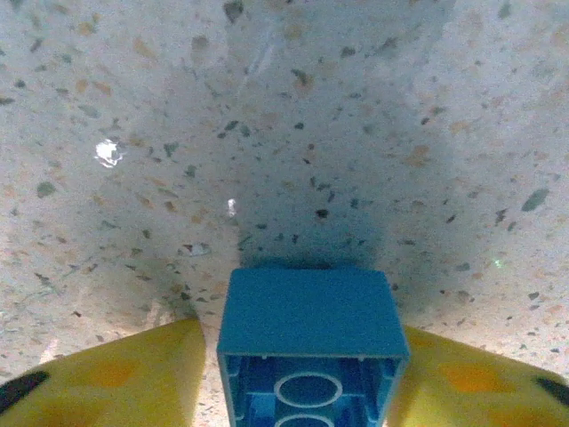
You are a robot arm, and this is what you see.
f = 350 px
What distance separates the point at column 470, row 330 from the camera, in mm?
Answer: About 90 millimetres from the camera.
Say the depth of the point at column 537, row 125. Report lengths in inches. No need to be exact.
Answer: Close to 2 inches.
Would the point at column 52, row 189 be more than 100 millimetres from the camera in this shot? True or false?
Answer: false
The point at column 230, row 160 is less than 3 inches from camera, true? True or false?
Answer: true
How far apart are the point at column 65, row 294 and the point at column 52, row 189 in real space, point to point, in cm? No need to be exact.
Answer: My estimate is 3 centimetres.
